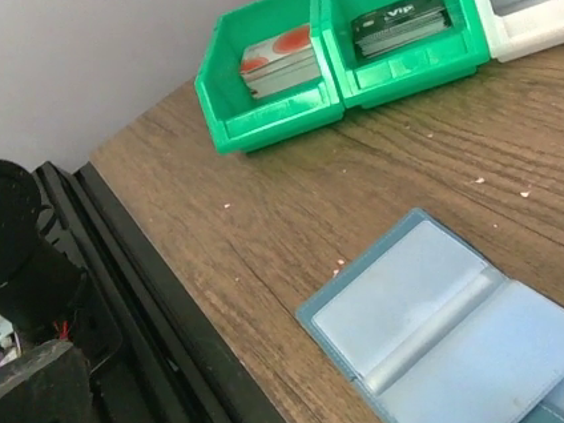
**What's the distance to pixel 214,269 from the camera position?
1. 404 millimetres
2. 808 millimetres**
1

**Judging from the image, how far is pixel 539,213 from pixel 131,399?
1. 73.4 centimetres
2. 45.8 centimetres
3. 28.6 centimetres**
3

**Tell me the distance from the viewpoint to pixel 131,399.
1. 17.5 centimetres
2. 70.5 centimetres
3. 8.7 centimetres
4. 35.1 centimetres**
4

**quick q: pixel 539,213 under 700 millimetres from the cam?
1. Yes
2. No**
1

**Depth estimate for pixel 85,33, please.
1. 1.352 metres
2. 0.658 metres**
2

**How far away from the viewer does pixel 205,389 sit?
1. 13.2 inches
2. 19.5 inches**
1

